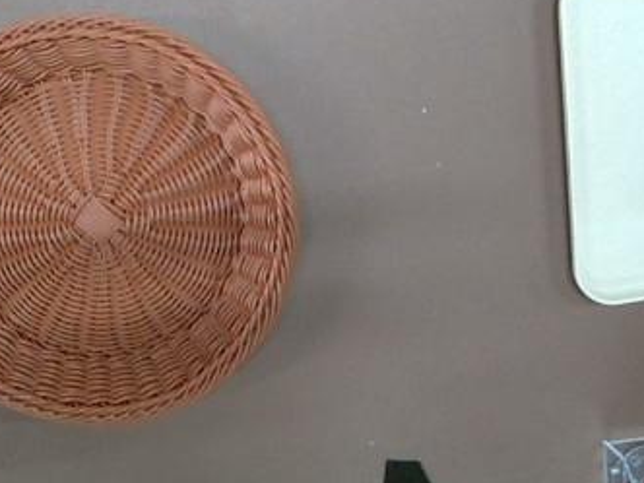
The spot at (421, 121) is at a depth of 58.4 centimeters.
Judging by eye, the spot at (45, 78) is 52.1 centimeters from the camera.
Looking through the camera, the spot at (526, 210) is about 61.2 centimeters away.
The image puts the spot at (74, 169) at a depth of 54.0 centimeters.
